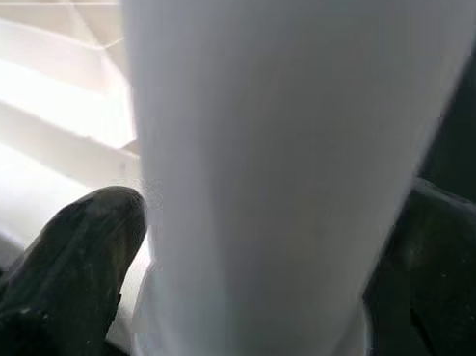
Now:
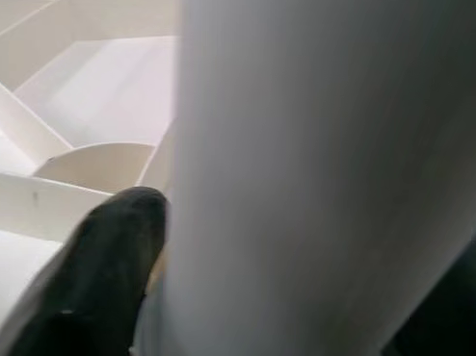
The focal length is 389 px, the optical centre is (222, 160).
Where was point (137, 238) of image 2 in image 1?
on the gripper
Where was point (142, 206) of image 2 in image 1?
on the gripper
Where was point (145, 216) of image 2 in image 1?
on the gripper
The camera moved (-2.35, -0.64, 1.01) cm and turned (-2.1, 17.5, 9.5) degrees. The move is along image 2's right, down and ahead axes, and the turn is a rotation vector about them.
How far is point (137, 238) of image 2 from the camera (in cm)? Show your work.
In image 1: it moves with the camera, so can't triangulate
Estimated depth ≈ 7.2 cm
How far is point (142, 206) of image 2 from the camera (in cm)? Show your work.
In image 1: it moves with the camera, so can't triangulate
Estimated depth ≈ 7.9 cm
